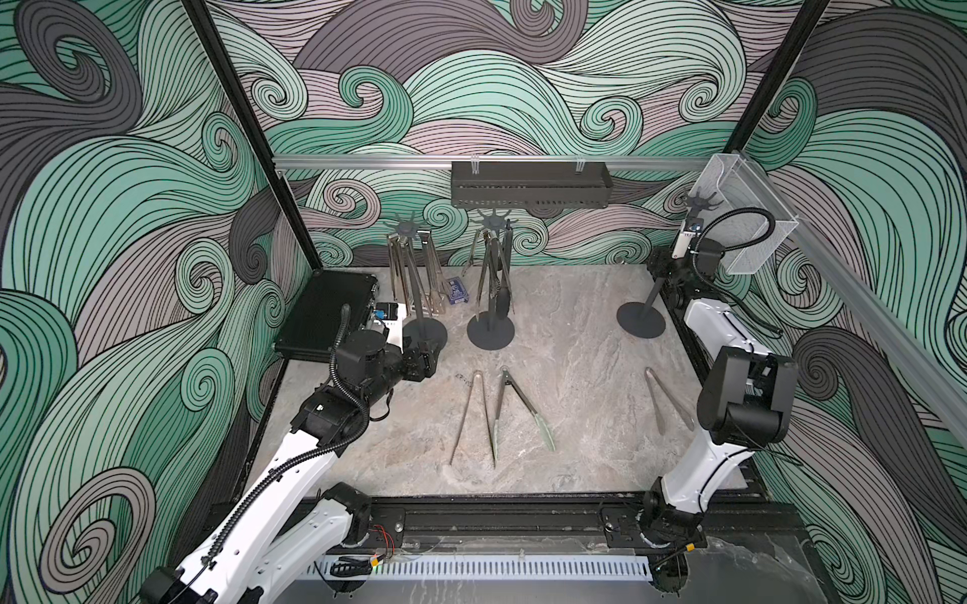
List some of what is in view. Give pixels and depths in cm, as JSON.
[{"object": "steel tongs", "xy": [398, 242], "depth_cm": 73.2}, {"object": "blue card box", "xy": [457, 292], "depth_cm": 114.7}, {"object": "green tipped tongs", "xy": [505, 377], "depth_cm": 96.1}, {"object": "aluminium rail", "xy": [280, 162], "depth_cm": 96.5}]
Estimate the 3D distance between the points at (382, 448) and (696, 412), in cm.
65.7
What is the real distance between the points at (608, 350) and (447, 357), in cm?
45.4
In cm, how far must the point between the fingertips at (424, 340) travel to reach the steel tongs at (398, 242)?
20.4
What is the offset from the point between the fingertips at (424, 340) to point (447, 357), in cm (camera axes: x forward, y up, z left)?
27.6, -7.9, -2.4
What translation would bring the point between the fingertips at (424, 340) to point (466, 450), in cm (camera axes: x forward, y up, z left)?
11.7, -27.1, -8.1
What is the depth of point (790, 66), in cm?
78.5
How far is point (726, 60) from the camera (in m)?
0.800
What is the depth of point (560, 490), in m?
0.800
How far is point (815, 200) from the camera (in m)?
0.734
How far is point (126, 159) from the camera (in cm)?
59.4
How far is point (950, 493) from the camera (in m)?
0.528
